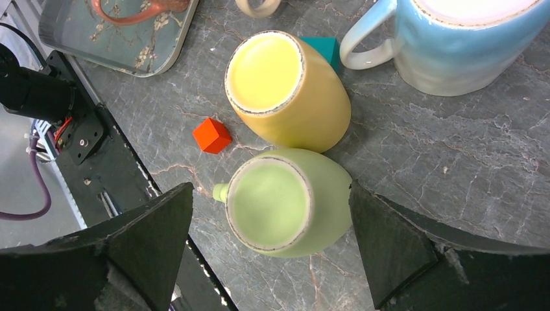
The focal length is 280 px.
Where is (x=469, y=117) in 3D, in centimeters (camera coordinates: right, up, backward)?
(15.3, 3.0, -21.6)

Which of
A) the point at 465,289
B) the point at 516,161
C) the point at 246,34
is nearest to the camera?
the point at 465,289

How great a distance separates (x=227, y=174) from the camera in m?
0.30

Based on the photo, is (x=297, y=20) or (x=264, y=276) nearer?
(x=264, y=276)

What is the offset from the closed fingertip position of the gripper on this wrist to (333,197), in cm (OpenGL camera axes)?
(3.9, -0.9, -2.6)

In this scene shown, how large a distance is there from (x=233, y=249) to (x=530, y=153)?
0.26 metres

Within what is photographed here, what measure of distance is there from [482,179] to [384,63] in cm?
12.2

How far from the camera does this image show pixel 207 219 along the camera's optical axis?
299 mm

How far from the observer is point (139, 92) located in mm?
365

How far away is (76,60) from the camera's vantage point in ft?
1.40

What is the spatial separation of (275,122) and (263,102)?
0.02m

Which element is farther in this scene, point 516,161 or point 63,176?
point 63,176

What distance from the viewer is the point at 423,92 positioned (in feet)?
0.75

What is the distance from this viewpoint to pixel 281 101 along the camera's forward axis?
0.554 feet

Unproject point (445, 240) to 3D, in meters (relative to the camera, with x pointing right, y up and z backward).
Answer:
(0.045, -0.022, -0.073)

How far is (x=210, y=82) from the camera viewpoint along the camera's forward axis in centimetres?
32.0

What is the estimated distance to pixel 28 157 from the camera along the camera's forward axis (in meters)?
0.44

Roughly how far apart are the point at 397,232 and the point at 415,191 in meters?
0.15

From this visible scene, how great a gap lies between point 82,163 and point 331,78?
0.36 meters

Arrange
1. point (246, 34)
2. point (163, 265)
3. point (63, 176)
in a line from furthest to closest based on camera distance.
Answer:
point (63, 176)
point (246, 34)
point (163, 265)

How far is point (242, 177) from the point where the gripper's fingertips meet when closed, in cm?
3.0

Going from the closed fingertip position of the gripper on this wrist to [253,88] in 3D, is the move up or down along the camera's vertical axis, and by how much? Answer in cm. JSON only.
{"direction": "up", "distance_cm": 6.0}

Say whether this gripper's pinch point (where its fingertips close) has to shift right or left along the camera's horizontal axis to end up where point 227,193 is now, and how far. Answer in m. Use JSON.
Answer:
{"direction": "left", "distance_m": 0.027}

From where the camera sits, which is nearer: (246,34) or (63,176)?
(246,34)

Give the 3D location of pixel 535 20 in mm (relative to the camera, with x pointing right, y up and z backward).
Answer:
(133, 69, -142)

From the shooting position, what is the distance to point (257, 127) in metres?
0.19

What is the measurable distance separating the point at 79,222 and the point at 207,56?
0.922ft
